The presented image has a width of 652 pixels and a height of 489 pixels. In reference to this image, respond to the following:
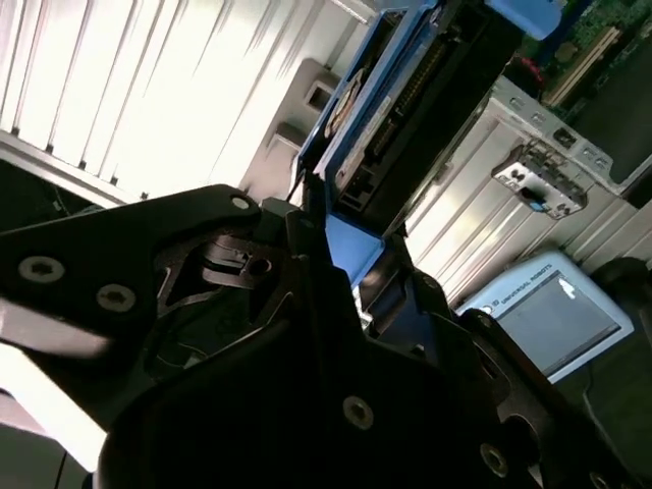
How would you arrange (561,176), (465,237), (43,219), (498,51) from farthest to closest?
(43,219)
(465,237)
(561,176)
(498,51)

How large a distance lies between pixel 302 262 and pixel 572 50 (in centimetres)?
45.7

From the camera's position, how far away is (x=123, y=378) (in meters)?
0.07

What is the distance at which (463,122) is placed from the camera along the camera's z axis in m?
0.13

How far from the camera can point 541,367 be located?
0.62 metres

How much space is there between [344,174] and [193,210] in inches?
2.44

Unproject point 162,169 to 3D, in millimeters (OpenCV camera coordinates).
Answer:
(-199, -89, 494)

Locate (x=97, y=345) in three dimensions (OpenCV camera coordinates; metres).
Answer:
(-0.035, 0.016, 0.062)

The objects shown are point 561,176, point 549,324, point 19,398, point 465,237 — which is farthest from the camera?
point 549,324

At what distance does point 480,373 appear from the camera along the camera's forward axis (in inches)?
3.49

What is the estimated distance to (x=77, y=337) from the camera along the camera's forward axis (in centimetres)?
6.1

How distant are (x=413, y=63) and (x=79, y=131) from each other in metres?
0.47

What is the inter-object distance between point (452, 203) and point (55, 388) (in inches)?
19.97

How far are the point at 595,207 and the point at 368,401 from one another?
0.58m

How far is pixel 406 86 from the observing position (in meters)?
0.12

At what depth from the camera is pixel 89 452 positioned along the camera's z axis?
0.06m

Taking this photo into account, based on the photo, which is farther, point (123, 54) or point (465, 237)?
point (465, 237)

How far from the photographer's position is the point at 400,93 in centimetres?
12.5

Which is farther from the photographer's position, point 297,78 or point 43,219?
point 43,219

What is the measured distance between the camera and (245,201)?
109 mm

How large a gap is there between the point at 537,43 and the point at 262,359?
468mm

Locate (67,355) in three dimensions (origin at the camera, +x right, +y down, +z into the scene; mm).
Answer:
(-41, 18, 63)

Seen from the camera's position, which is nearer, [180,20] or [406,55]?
[406,55]
